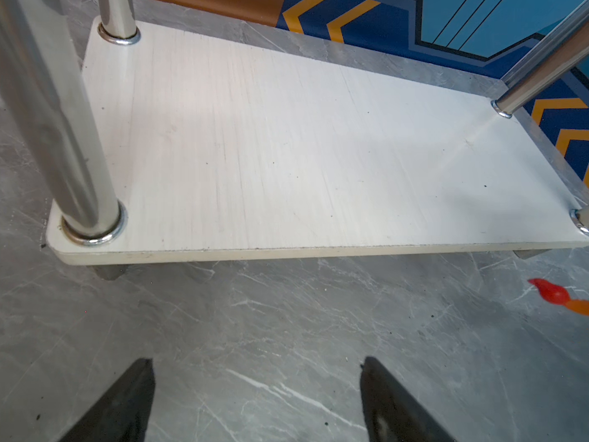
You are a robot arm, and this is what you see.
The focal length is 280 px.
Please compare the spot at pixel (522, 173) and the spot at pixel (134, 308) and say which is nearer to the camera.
The spot at pixel (134, 308)
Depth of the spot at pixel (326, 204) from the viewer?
210 millimetres
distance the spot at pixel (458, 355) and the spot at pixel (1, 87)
348 millimetres
